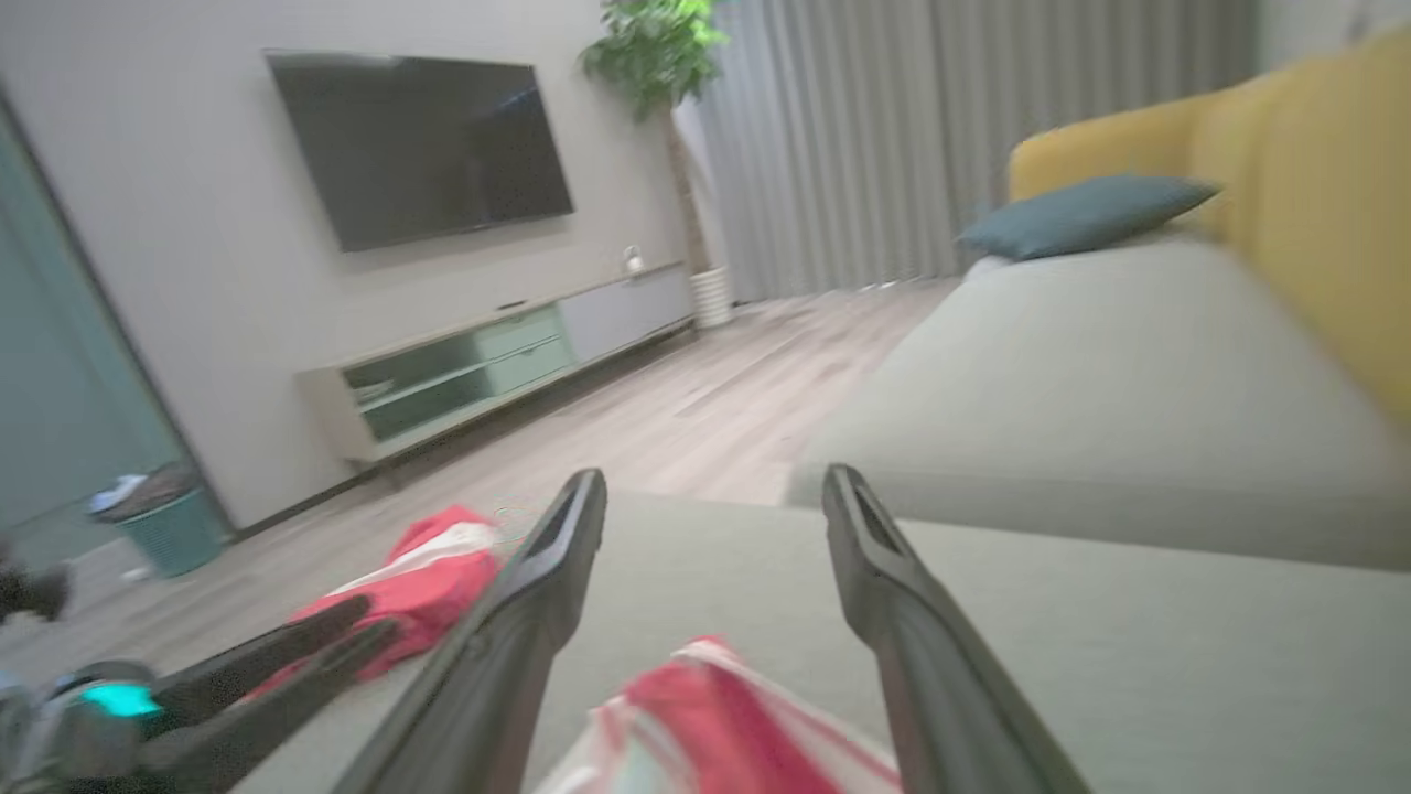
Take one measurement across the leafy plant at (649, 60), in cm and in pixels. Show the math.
Physical span ≈ 74.5 cm
Edges: (582, 60), (714, 60)
Apparent span = 714 − 582 = 132 px
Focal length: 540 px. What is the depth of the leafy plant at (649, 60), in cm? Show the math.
Distance from the camera = focal length × physical span / apparent span = 540 × 74.5 / 132 = 304.8 cm
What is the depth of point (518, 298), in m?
2.77
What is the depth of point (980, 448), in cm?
55.3
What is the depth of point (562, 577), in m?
0.08
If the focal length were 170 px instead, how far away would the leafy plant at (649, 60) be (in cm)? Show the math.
Distance from the camera = focal length × physical span / apparent span = 170 × 74.5 / 132 = 95.9 cm
